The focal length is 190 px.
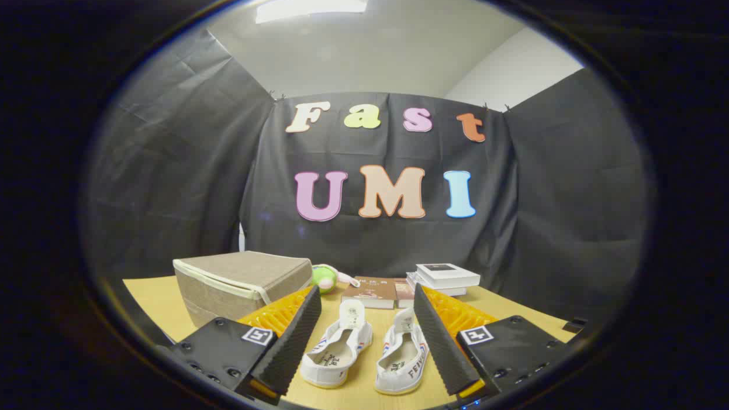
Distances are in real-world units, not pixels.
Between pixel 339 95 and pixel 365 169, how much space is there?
753 mm

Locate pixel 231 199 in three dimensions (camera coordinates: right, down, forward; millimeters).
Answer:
(-786, -46, 933)

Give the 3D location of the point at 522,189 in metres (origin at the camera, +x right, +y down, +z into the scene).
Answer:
(1.009, -0.129, 0.916)

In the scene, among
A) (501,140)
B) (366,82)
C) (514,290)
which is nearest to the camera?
(514,290)

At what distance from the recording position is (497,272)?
0.876 m

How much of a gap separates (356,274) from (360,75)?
174.0 centimetres

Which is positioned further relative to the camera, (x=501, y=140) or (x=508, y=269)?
(x=501, y=140)

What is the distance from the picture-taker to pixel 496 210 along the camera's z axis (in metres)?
0.974

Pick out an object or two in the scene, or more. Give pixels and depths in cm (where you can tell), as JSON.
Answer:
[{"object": "wooden table", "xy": [152, 300]}, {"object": "fabric storage box", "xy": [242, 283]}, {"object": "brown book", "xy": [371, 292], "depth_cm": 56.9}, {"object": "green plush toy", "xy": [326, 278], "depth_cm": 56.5}]

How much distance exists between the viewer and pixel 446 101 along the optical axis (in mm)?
1164

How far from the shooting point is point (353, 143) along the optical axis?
1108 mm

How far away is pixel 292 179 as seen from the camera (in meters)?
1.071

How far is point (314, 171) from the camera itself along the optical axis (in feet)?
3.550

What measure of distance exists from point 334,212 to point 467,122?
115.9 centimetres

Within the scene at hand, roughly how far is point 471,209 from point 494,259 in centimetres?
37.9

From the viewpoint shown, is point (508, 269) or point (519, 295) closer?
point (519, 295)

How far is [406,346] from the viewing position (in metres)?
0.239

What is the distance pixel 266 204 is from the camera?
40.61 inches
